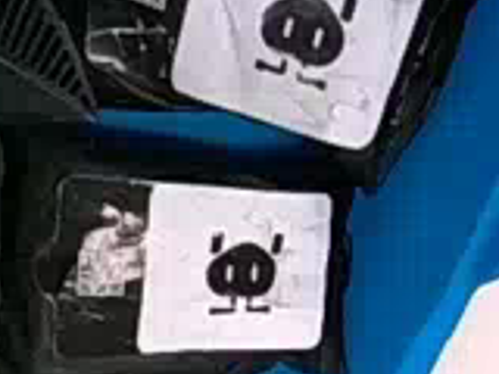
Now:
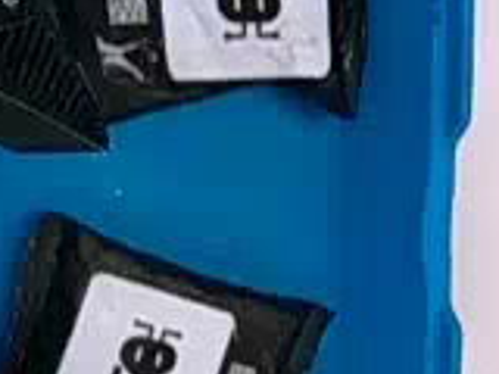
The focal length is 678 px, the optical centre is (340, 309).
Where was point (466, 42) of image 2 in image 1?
out of view
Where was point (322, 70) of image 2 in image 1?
[362, 141]
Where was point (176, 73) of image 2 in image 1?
[179, 84]
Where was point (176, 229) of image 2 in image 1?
hidden
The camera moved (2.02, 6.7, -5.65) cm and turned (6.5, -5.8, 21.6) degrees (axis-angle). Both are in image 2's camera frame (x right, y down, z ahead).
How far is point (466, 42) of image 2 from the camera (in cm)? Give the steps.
In image 1: out of view, so can't triangulate
Depth ≈ 27.0 cm
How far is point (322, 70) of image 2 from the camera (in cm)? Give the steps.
In image 1: (362, 141)
Lens distortion: small
Without the rotation = (362, 141) rotated by (-6.5, 5.8, -21.6) degrees = (380, 210)
Disparity in y = 210 − 70 = 140 px
Pixels from centre = 210 − 309 = -99 px
Depth = (focal length × move down − pixels from centre × move ahead) / disparity = (678 × 6.7 − (-99) × (-5.65)) / 140 = (4542.6 − 559.35) / 140 = 3983.25 / 140 = 28.5 cm
